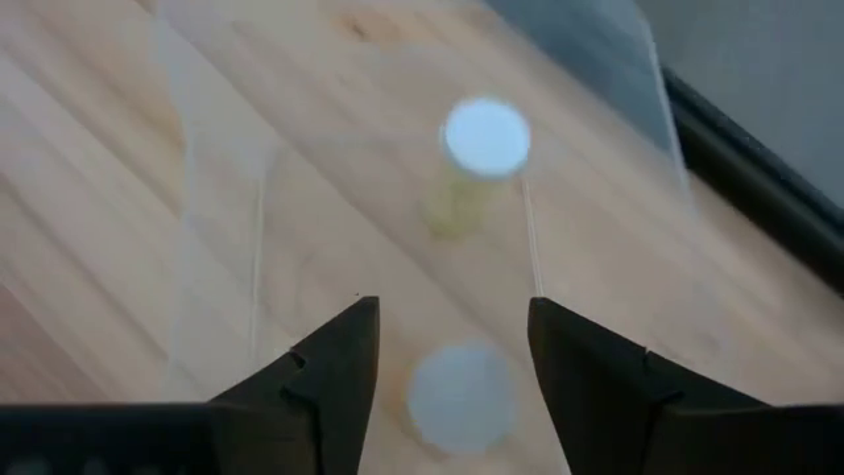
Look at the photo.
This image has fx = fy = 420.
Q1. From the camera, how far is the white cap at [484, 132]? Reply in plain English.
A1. The white cap at [484, 132] sits 12.6 cm from the camera.

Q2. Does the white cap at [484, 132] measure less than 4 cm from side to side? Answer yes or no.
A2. Yes

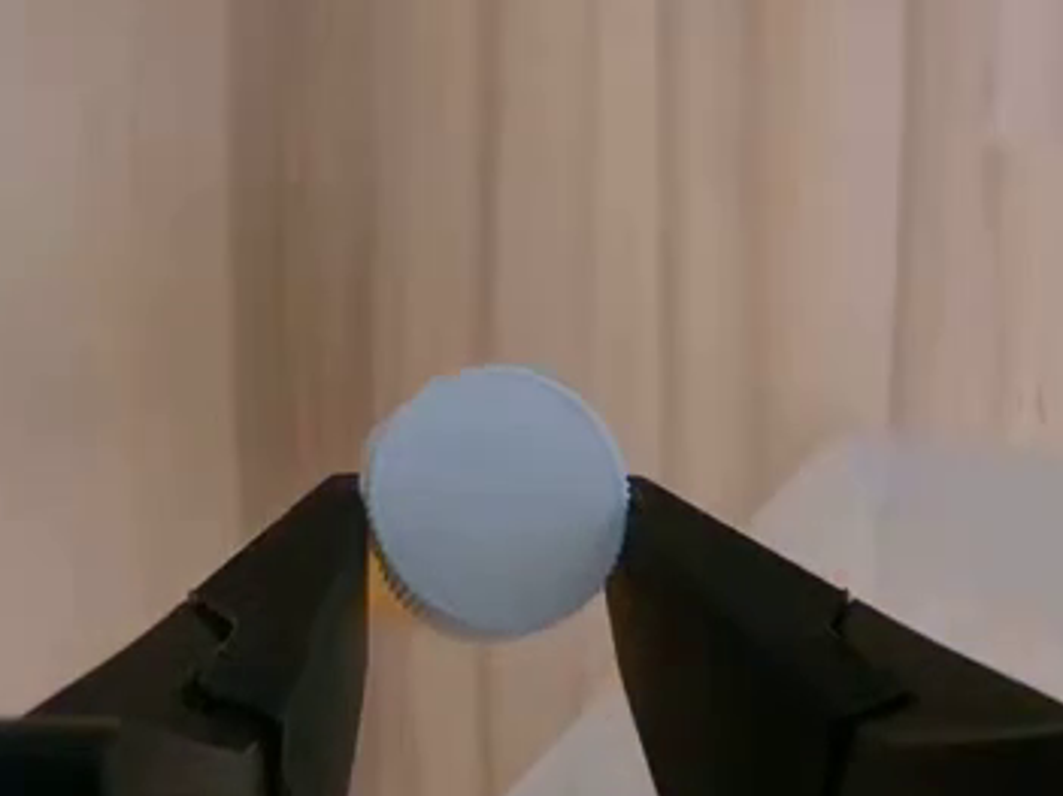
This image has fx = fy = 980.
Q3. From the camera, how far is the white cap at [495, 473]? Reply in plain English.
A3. The white cap at [495, 473] sits 9.0 cm from the camera.

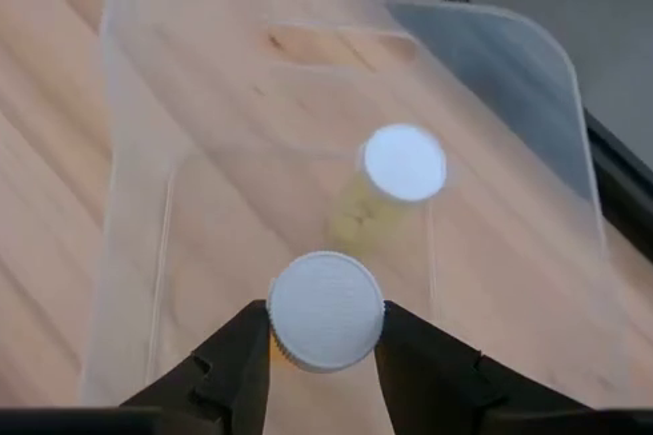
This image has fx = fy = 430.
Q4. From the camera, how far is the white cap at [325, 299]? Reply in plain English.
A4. The white cap at [325, 299] sits 8.9 cm from the camera.

